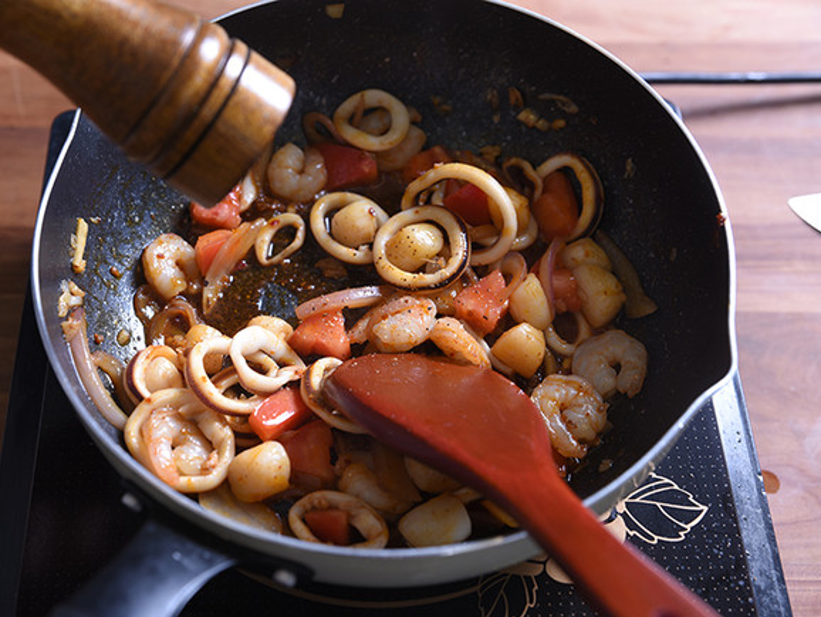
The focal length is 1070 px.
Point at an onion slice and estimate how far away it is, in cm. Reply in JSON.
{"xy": [90, 368], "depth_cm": 41.3}
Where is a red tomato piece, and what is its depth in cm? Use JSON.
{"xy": [310, 454], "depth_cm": 40.4}
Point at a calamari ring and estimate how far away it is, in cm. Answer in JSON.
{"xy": [492, 194], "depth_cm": 44.9}
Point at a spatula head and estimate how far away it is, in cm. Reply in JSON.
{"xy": [446, 417], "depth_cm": 36.9}
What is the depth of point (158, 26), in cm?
30.8
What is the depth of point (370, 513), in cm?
38.2
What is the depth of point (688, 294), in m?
0.428
